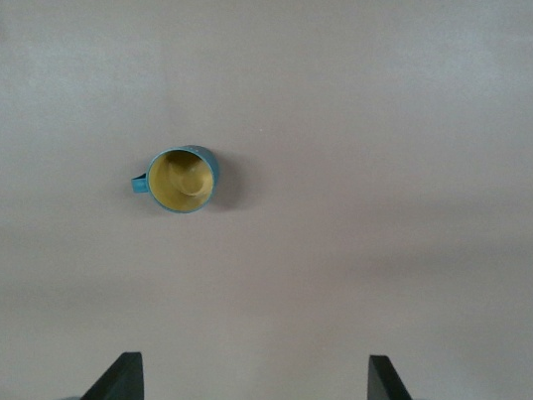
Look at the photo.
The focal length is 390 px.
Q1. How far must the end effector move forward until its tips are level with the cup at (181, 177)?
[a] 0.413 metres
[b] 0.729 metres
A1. [a]

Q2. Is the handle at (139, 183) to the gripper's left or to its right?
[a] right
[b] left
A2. [b]

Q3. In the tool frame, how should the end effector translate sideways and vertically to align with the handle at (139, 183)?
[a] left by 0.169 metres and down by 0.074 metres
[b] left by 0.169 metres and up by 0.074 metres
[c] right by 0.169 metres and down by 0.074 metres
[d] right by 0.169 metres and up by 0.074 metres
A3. [b]

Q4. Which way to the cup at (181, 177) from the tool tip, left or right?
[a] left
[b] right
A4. [a]

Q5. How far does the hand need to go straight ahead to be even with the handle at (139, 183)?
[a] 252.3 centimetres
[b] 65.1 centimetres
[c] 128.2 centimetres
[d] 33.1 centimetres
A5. [d]

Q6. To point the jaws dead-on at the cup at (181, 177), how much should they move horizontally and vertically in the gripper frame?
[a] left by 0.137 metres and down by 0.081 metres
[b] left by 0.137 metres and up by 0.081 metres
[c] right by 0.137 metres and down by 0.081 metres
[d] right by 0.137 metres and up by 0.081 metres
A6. [b]

